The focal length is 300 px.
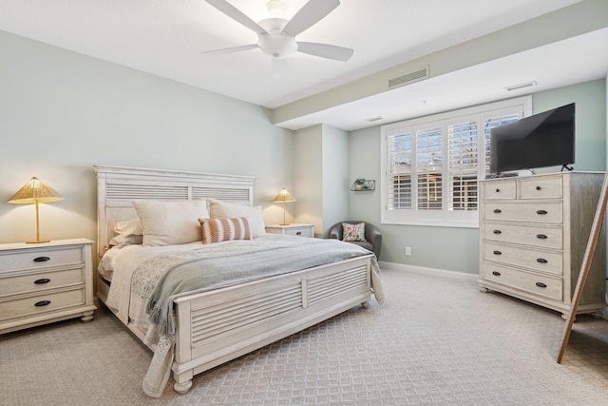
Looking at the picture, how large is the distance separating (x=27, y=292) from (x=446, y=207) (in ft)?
15.8

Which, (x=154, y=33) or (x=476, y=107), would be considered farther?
(x=476, y=107)

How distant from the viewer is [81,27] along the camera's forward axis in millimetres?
2730

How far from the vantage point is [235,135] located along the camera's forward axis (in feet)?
14.9

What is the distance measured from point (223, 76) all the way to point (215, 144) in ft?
3.12

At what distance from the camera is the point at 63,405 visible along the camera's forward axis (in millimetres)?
1638

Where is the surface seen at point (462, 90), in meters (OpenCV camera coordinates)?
(1.87, -1.32, 3.56)

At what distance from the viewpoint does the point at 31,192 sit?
2.64 metres

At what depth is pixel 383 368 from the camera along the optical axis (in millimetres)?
2004

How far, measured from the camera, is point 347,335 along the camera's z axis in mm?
2494

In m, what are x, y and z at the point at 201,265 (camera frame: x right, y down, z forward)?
(-0.68, 0.42, 2.01)

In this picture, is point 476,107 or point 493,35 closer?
point 493,35

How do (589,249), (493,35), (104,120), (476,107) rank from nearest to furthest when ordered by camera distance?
(589,249) → (493,35) → (104,120) → (476,107)

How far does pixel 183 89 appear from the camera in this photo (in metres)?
3.97

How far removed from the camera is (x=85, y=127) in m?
3.21

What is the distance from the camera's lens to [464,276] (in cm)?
418

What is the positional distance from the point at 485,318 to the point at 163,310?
110 inches

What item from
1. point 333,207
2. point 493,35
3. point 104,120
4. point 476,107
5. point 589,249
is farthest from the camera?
point 333,207

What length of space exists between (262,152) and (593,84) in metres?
4.17

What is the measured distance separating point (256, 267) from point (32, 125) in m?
2.68

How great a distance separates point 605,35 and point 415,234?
2982 mm

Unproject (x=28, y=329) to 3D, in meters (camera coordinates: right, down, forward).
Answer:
(-2.39, 1.10, 2.62)

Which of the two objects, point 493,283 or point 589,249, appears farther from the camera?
point 493,283
